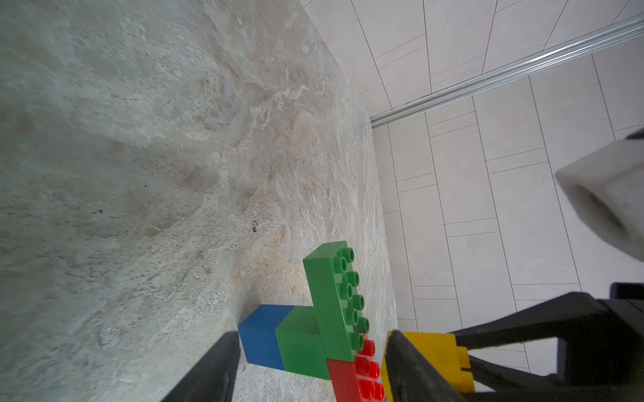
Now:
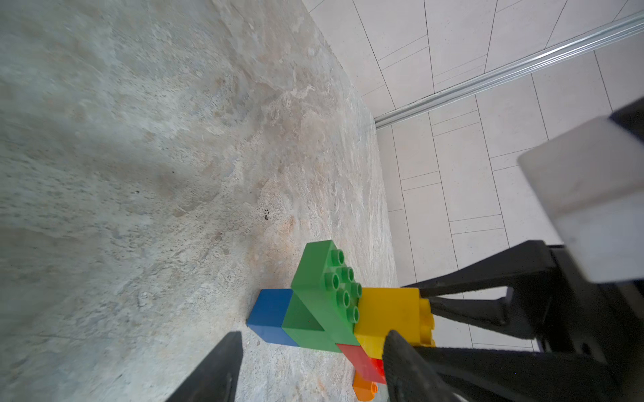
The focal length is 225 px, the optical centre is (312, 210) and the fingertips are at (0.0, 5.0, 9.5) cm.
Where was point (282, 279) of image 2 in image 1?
[271, 294]
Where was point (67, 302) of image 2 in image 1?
[6, 350]
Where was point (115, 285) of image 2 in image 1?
[71, 323]
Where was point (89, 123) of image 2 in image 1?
[37, 133]
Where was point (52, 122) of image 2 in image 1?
out of view
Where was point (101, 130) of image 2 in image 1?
[54, 141]
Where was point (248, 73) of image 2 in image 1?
[235, 72]
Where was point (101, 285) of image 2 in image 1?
[52, 325]
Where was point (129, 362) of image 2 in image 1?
out of view
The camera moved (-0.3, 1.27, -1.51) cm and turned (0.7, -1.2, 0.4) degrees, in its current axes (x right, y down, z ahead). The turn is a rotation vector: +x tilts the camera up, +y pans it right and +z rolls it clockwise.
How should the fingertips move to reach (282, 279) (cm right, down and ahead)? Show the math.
Match in image 1: (271, 294)
Lens distortion: small
With the camera's turn undone = (271, 294) rotated by (-0.7, 1.2, -0.4) degrees = (276, 297)
Parallax in y = 297 - 279 = 18 px
Pixels from centre = 297 - 210 = 87 px
Depth = (focal length · move down - pixels from centre · move ahead) / parallax = (225 · 1.27 - 87 · (-1.51)) / 18 = (285.75 - (-131.37)) / 18 = 417.12 / 18 = 23.2 cm
Right of the camera ≈ -3.1 cm
Down from the camera ≈ 6.6 cm
Offset = (right, down, depth) - fingertips = (-3.1, 6.6, 23.2) - (0.0, 5.0, 9.5) = (-3.1, 1.6, 13.7) cm
Would closing now pinch that exact spot? no
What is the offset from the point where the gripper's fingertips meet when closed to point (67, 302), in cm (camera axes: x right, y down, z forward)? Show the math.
Match in image 1: (6, 350)
Lens distortion: small
With the camera's turn undone = (6, 350) rotated by (-0.7, 1.2, -0.4) degrees = (18, 352)
Parallax in y = 352 - 302 = 50 px
Pixels from centre = 352 - 210 = 142 px
Depth = (focal length · move down - pixels from centre · move ahead) / parallax = (225 · 1.27 - 142 · (-1.51)) / 50 = (285.75 - (-214.42)) / 50 = 500.17 / 50 = 10.0 cm
Right of the camera ≈ -10.9 cm
Down from the camera ≈ 3.8 cm
Offset = (right, down, depth) - fingertips = (-10.9, 3.8, 10.0) - (0.0, 5.0, 9.5) = (-10.9, -1.2, 0.5) cm
Would closing now pinch that exact spot? no
